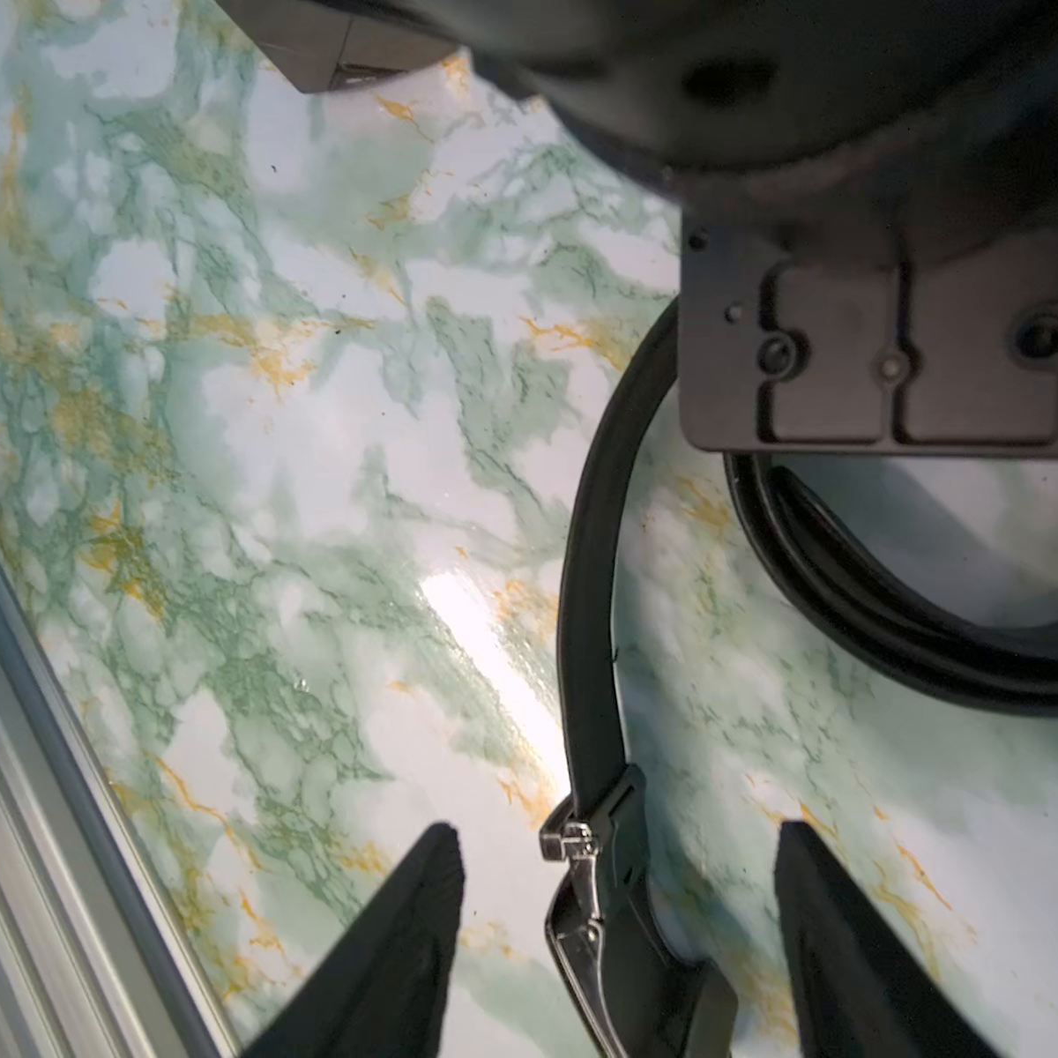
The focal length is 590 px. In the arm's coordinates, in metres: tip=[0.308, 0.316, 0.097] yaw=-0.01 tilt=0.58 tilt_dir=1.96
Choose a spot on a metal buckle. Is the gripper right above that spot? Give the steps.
Metal buckle: at (581, 917)
Where the gripper would land: (670, 721)
Offset right in the picture ≈ -0.018 m
Offset up in the picture ≈ -0.039 m
Picture right, in the arm's axes = (cos(yaw), sin(yaw)) = (cos(-0.01), sin(-0.01)) = (1.000, -0.010)
Picture up, in the arm's axes = (-sin(yaw), cos(yaw)) = (0.010, 1.000)
Move = offset right × picture right + offset up × picture up = -0.018 × (1.000, -0.010) + (-0.039) × (0.010, 1.000) = (-0.018, -0.039) m
Target = tip + move = (0.308, 0.316) + (-0.018, -0.039) = (0.290, 0.277) m
Distance to move = √((-0.018)² + (-0.039)²) = 0.043 m
Lined up (within 0.02 m)? 0.043 ≥ 0.02, so no
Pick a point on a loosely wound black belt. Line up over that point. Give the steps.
Loosely wound black belt: at (1051, 661)
Where the gripper would land: (670, 721)
Offset right in the picture ≈ 0.085 m
Offset up in the picture ≈ 0.025 m
Picture right, in the arm's axes = (cos(yaw), sin(yaw)) = (cos(-0.01), sin(-0.01)) = (1.000, -0.010)
Picture up, in the arm's axes = (-sin(yaw), cos(yaw)) = (0.010, 1.000)
Move = offset right × picture right + offset up × picture up = 0.085 × (1.000, -0.010) + 0.025 × (0.010, 1.000) = (0.085, 0.024) m
Target = tip + move = (0.308, 0.316) + (0.085, 0.024) = (0.393, 0.340) m
Distance to move = √(0.085² + 0.024²) = 0.088 m
Lined up before the move (within 0.02 m)? 0.088 ≥ 0.02, so no
